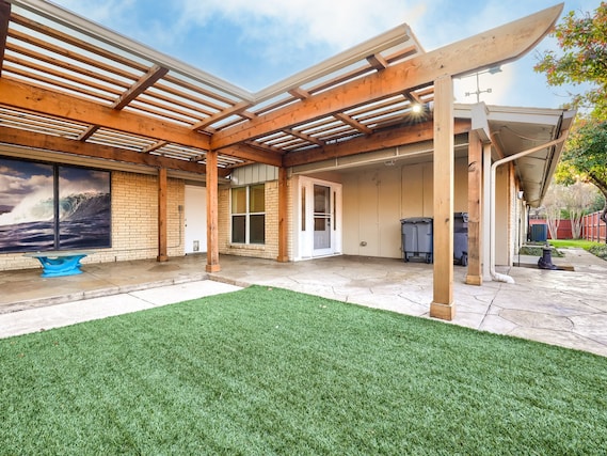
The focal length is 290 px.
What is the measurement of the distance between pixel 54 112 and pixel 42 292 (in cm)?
239

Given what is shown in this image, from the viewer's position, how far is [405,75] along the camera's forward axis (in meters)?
3.15

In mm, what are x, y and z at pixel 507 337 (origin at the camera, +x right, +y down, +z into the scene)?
(1706, 918, 2439)

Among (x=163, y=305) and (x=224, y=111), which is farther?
(x=224, y=111)

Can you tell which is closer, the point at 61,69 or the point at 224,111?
the point at 61,69

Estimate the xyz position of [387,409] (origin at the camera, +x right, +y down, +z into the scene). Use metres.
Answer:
(0.45, 0.97, 1.56)

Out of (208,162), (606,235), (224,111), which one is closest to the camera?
(224,111)

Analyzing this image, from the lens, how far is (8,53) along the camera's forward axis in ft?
10.3

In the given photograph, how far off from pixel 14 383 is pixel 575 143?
1411cm

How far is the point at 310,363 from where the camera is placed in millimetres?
2081

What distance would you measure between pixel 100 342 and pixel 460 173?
7.39 m

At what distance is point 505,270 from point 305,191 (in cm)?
488

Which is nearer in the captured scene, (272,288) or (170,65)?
(170,65)

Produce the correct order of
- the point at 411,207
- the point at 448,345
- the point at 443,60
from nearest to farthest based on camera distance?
the point at 448,345, the point at 443,60, the point at 411,207

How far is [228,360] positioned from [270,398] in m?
0.60

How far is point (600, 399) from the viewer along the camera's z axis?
5.22 feet

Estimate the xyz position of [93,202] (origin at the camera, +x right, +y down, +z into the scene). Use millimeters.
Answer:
(-4991, -609, 7087)

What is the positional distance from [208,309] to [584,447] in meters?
3.20

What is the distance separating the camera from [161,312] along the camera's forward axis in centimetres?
336

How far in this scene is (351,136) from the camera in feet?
19.5

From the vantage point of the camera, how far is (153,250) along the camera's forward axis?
8208mm

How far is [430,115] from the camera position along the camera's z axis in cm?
469

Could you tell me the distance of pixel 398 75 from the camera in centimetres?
318
